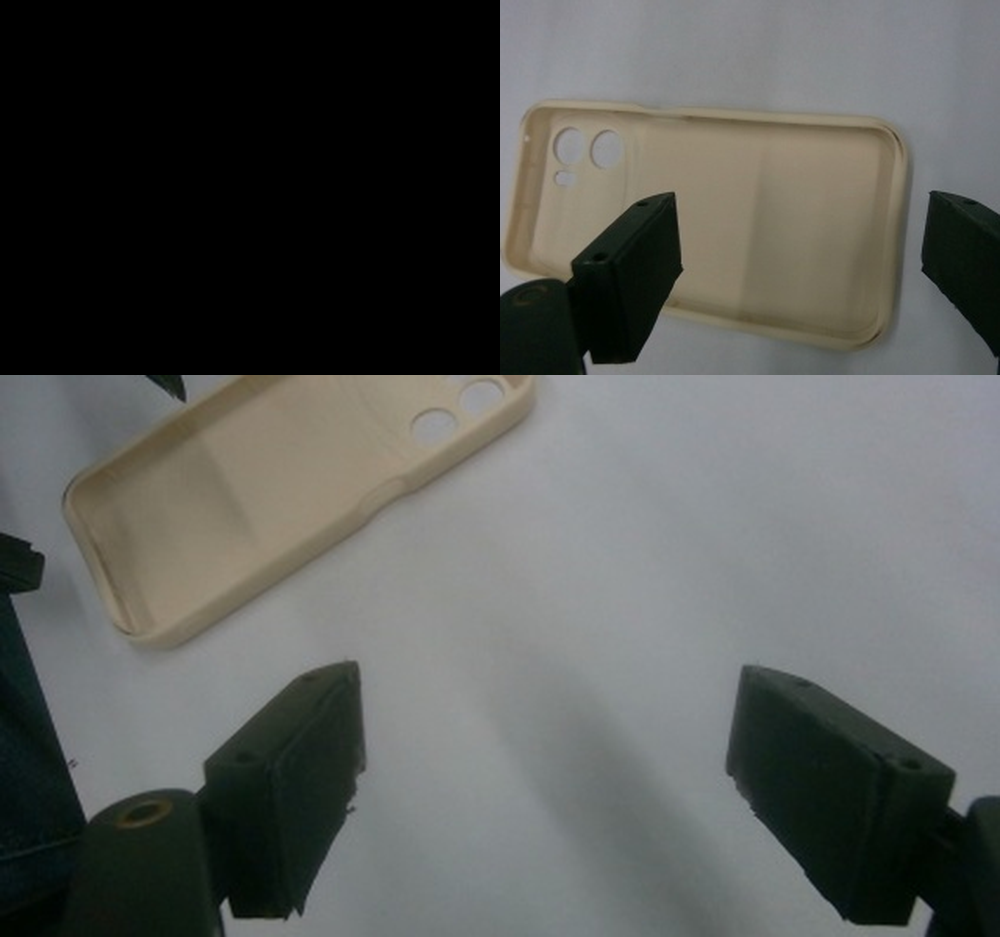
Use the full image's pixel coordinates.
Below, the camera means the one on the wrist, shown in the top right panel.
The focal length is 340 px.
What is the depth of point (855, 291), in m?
0.13
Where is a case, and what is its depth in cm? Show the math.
Location: (757, 211)
Endpoints: (693, 316), (717, 110)
Size in pixels = √((717 - 693)² + (316 - 110)²) = 207 px
Actual size ≈ 8.7 cm
Depth = focal length · actual size / size in pixels = 340 · 8.7 / 207 = 14.3 cm
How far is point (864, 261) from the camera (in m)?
0.13
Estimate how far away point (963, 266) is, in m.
0.08
